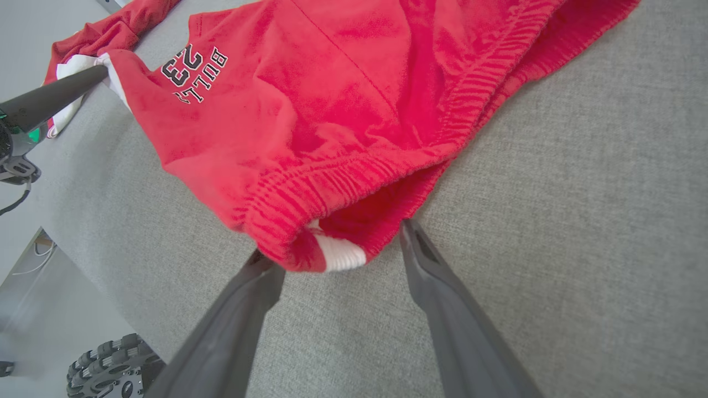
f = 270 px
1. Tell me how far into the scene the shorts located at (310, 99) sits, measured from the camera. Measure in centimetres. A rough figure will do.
roughly 15 centimetres
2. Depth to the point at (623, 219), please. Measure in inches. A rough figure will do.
roughly 4 inches
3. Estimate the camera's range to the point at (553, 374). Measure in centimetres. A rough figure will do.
roughly 8 centimetres
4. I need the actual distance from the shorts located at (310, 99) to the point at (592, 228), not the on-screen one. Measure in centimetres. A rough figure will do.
roughly 14 centimetres
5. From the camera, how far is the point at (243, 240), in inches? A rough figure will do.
roughly 6 inches
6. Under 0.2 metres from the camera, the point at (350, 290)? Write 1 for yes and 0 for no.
1
